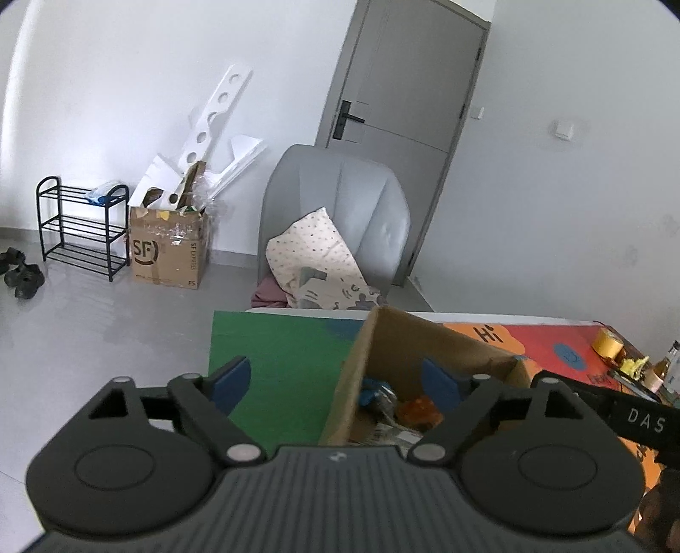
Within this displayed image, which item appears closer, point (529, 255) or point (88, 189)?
point (529, 255)

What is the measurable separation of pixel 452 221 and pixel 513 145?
2.074 feet

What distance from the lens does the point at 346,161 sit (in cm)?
100.7

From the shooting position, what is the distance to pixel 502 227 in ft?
4.761

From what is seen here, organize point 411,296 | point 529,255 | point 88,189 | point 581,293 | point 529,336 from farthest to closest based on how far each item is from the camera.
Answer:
1. point 411,296
2. point 88,189
3. point 529,255
4. point 581,293
5. point 529,336

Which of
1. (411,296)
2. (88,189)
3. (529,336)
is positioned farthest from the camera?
(411,296)

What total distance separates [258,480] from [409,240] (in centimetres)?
219.1

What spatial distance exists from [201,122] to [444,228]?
1.568 m

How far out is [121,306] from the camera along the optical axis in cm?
131.5

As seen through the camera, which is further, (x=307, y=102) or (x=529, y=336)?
(x=307, y=102)

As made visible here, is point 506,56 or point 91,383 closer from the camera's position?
point 91,383

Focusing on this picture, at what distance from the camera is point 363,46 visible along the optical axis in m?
1.418

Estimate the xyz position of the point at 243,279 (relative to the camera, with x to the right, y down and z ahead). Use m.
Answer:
(-0.558, -0.034, 1.839)

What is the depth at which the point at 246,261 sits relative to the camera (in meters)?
1.922

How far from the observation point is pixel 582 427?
5.5 cm

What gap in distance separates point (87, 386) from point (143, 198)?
911mm

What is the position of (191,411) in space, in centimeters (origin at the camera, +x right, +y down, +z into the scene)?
(-3.8, 3.3, 7.3)

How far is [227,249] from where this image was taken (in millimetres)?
1860

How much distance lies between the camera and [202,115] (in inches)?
53.68

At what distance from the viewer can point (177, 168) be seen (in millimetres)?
1385

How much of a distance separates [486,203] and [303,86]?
1.193m

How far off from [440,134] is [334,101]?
2.362 feet

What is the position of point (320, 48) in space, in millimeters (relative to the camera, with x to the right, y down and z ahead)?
(-91, -1291, 1383)
